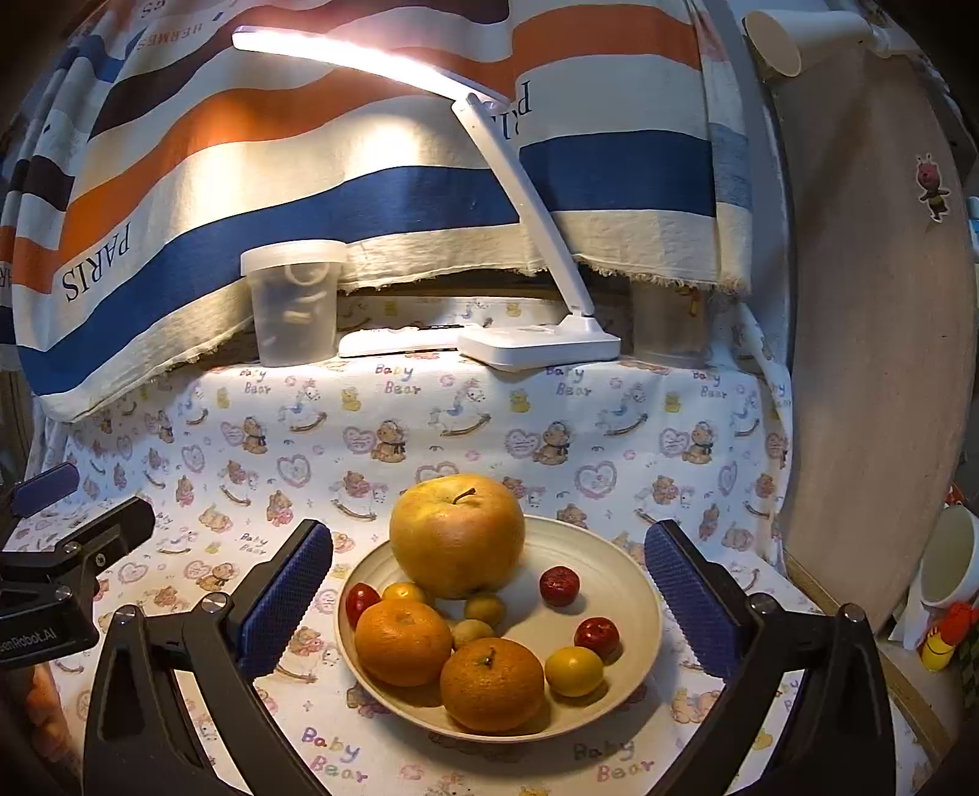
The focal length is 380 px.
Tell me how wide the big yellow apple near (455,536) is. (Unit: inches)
3.3 inches.
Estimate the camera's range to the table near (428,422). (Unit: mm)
292 millimeters.
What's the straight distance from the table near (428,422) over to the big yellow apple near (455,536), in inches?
4.5 inches.
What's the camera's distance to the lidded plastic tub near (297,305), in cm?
28.3 centimeters.
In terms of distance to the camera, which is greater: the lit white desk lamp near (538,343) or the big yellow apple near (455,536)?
The lit white desk lamp.
